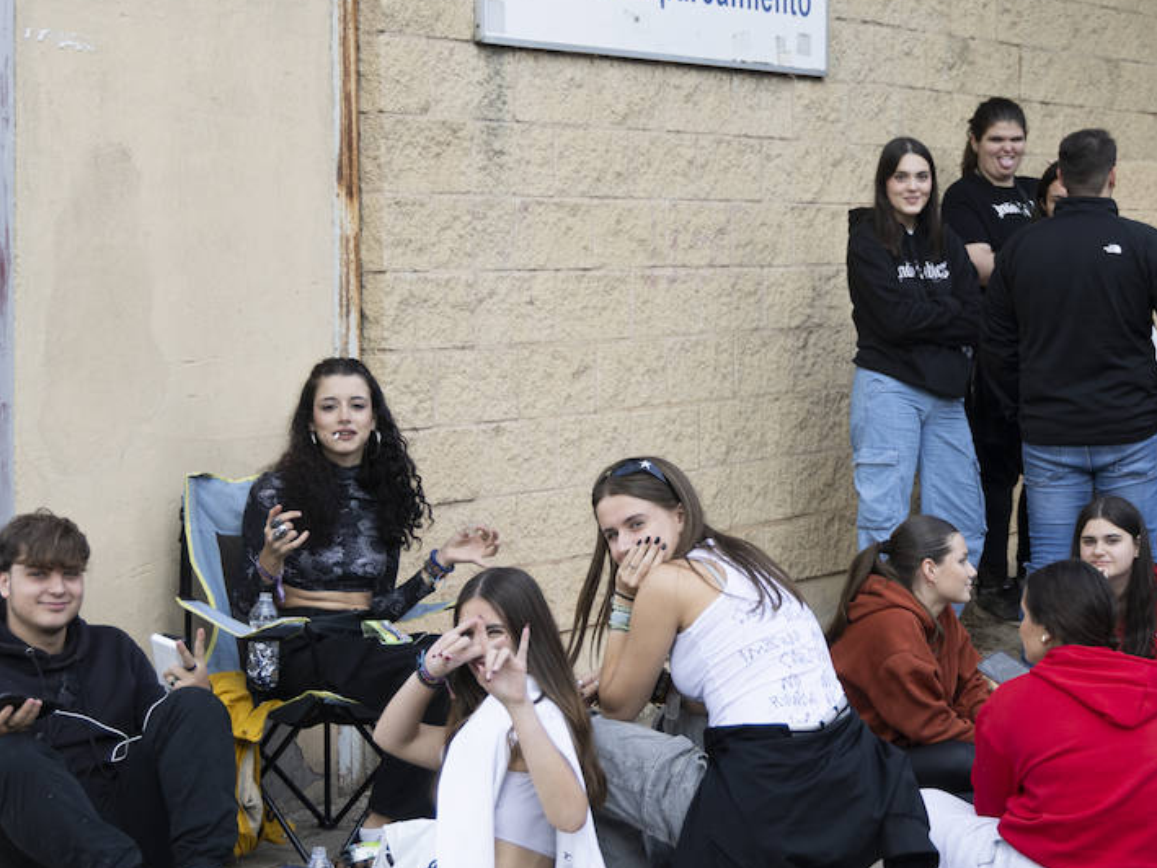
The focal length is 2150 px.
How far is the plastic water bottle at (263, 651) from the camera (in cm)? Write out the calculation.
Opposite edges: (262, 590), (262, 696)
True span: about 27.4 cm
Apparent span = 696 - 590 = 106 px
Depth = focal length * true span / apparent span = 2150 * 27.4 / 106 = 555.8 cm
